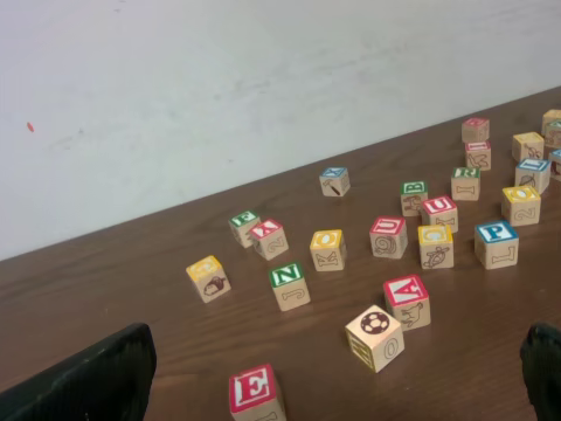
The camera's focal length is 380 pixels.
the cube at (374, 328) forward separation from the gripper tips along the gripper's pointing direction: 14 cm
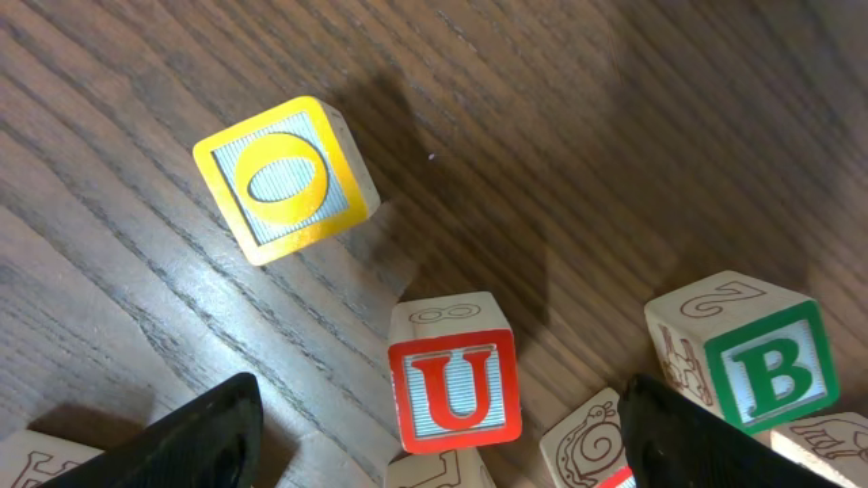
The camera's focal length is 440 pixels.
the cube at (281, 163) forward separation from the gripper tips along the gripper's pointing direction: 2 cm
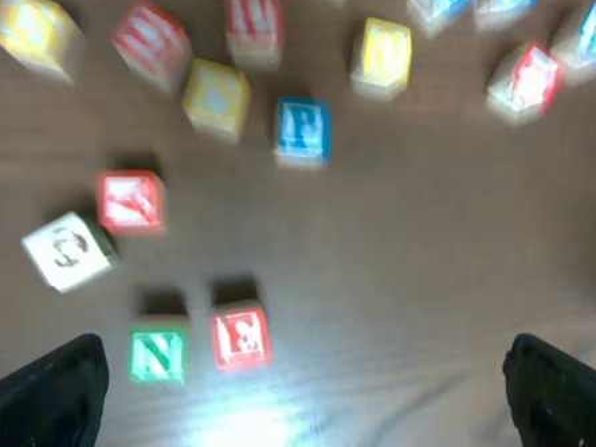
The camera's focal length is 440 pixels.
the red-edged cube at (240, 334) forward separation from the gripper tips along the gripper's pointing direction: 12 cm
